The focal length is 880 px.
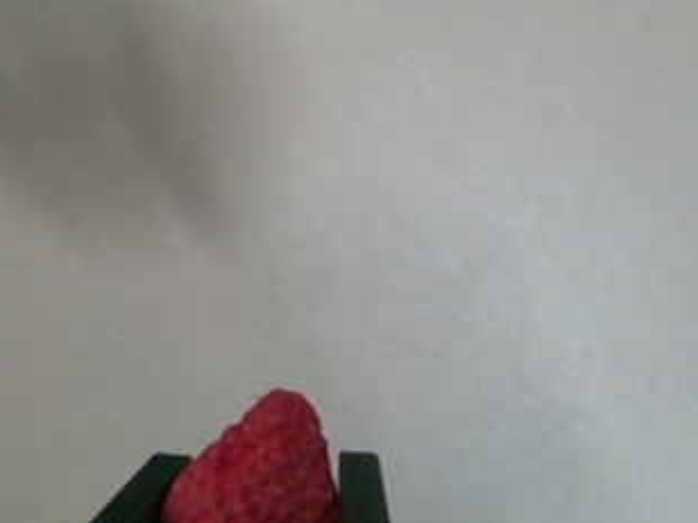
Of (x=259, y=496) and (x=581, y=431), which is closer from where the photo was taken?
(x=259, y=496)

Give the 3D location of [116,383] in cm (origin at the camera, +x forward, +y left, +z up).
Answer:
(24.9, 6.6, -3.4)

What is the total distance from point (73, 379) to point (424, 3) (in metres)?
0.141

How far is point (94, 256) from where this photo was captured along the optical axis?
0.235 meters

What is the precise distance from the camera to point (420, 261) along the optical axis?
24.6 cm

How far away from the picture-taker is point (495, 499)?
27.8 centimetres

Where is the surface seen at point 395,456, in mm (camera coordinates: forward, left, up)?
(268, -14, -58)

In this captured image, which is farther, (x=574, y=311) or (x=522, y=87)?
(x=574, y=311)

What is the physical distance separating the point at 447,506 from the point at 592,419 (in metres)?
0.051

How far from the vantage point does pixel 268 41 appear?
0.220 meters

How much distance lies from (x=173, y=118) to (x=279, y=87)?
29mm

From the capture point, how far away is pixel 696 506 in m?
0.287

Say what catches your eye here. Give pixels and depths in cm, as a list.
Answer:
- red strawberry (254,508): 13.1 cm

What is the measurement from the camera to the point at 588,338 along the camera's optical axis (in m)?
0.261

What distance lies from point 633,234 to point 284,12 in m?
0.116

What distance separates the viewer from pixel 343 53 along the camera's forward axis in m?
0.223

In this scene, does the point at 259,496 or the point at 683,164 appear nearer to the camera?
the point at 259,496

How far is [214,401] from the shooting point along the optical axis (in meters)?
0.255
